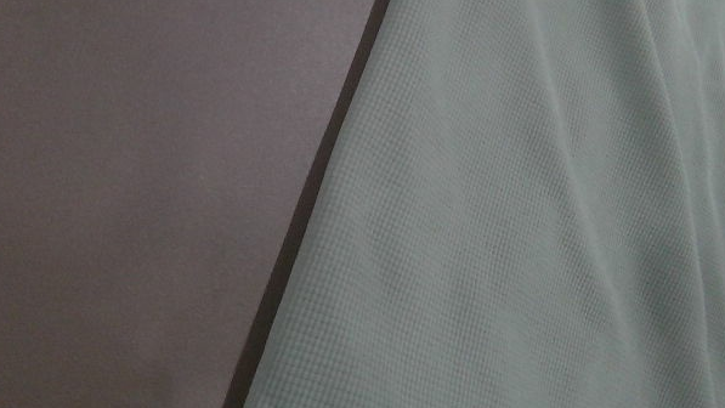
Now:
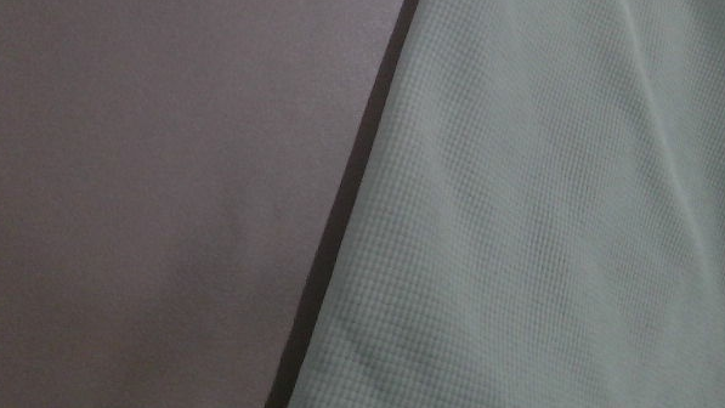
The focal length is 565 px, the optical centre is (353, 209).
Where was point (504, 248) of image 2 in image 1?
[427, 321]
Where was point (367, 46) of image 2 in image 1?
[302, 138]
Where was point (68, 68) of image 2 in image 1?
[18, 171]
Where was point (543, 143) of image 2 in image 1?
[468, 221]
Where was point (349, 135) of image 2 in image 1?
[282, 221]
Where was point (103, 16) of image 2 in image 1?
[53, 121]
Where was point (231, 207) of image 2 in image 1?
[167, 293]
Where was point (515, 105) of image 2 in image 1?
[442, 187]
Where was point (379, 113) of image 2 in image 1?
[312, 199]
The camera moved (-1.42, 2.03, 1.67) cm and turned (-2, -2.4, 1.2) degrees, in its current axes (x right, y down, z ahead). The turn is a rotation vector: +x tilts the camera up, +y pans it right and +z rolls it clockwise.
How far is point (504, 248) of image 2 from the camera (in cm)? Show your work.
Same point in image 1: (427, 321)
Lens distortion: small
Without the rotation = (427, 321) rotated by (2, 2.4, -1.2) degrees = (453, 299)
Disparity in x = 453 - 504 = -51 px
Pixels from centre = 453 - 353 = 100 px
Depth = (focal length * move right - pixels from centre * move ahead) / disparity = (565 * (-1.42) - 100 * 1.67) / (-51) = (-802.3 - 167) / (-51) = -969.3 / (-51) = 19.0 cm
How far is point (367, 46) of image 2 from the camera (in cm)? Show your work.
Same point in image 1: (302, 138)
Lens distortion: small
Without the rotation = (302, 138) rotated by (2, 2.4, -1.2) degrees = (324, 119)
Disparity in y = 119 - 46 = 73 px
Pixels from centre = 119 - 209 = -90 px
Depth = (focal length * move down - pixels from centre * move ahead) / disparity = (565 * 2.03 - (-90) * 1.67) / 73 = (1146.95 - (-150.3)) / 73 = 1297.25 / 73 = 17.8 cm
